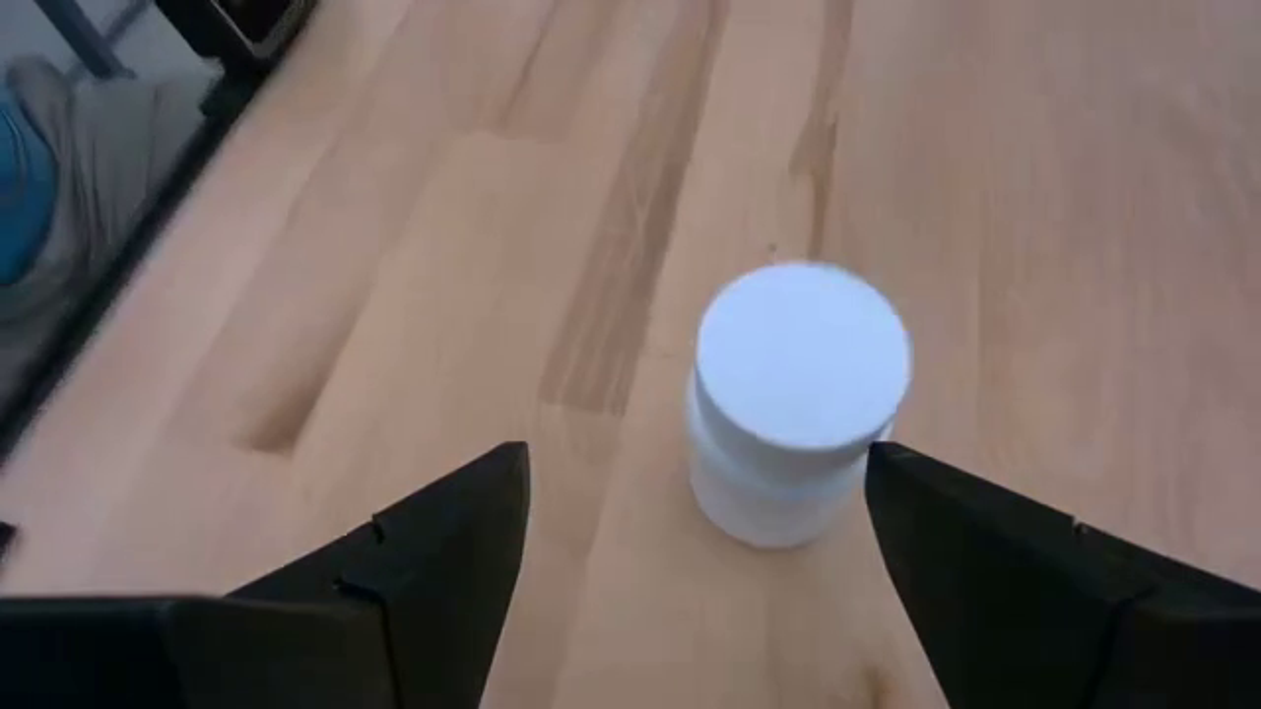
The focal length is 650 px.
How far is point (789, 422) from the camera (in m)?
0.10
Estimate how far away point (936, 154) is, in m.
0.21
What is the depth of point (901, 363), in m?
0.11
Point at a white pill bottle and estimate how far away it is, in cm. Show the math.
Location: (798, 383)
Edges: (696, 357), (869, 443)
Size in the image = sqrt((869 - 696)^2 + (443 - 357)^2) = 193 px
Real size: about 3.1 cm
Depth = focal length * real size / size in the image = 650 * 3.1 / 193 = 10.4 cm
